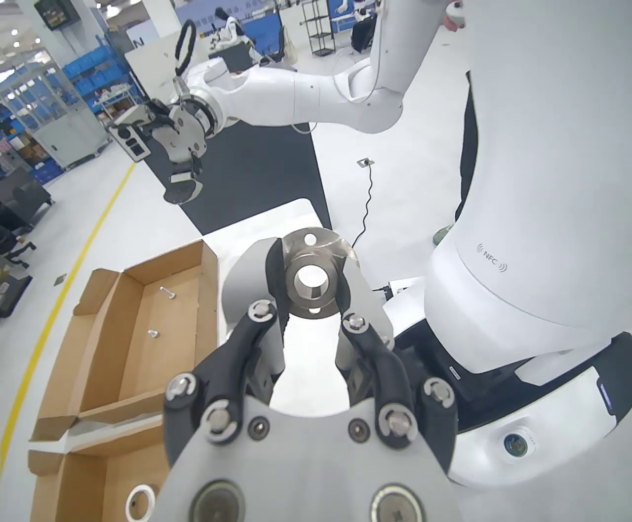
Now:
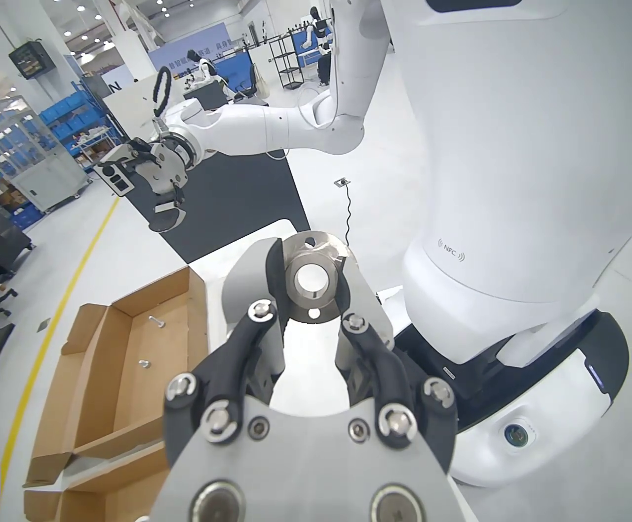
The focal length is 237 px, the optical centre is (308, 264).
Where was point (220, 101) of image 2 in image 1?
[246, 64]
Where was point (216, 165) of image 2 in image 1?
[238, 135]
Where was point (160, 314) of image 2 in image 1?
[171, 285]
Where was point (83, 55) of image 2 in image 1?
[108, 8]
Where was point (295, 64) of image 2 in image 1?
[327, 29]
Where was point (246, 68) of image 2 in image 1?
[275, 30]
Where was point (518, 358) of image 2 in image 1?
[538, 377]
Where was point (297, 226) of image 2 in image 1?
[316, 206]
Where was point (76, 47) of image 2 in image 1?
[102, 1]
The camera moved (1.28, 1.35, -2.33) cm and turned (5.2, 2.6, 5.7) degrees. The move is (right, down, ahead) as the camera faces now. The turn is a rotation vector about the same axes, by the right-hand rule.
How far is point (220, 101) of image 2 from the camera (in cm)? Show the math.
Same point in image 1: (246, 64)
Lens distortion: too large to triangulate
Depth ≈ 336.8 cm
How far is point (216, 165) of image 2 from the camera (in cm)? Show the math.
Same point in image 1: (238, 135)
Lens distortion: small
Without the rotation = (238, 135) rotated by (-5.2, -2.6, -5.7) degrees = (218, 168)
Parallax in y = 168 − 165 = 3 px, too small to triangulate
Depth ≈ 106.0 cm
